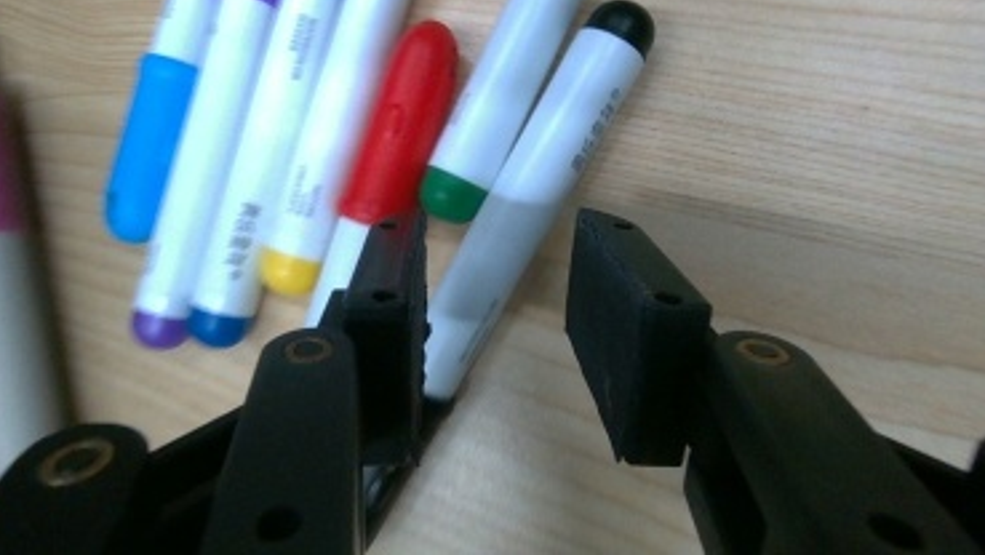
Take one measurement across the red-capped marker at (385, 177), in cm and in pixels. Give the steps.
Real size ≈ 1.5 cm
Edges: (352, 166), (418, 189)
Apparent size = √((418 - 352)² + (189 - 166)²) = 70 px
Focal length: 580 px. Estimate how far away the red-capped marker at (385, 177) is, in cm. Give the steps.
Depth = focal length × real size / apparent size = 580 × 1.5 / 70 = 12.4 cm
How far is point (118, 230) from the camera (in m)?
0.15
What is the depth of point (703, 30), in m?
0.12
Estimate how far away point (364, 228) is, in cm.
12.6
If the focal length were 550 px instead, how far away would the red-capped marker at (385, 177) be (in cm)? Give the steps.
Depth = focal length × real size / apparent size = 550 × 1.5 / 70 = 11.8 cm
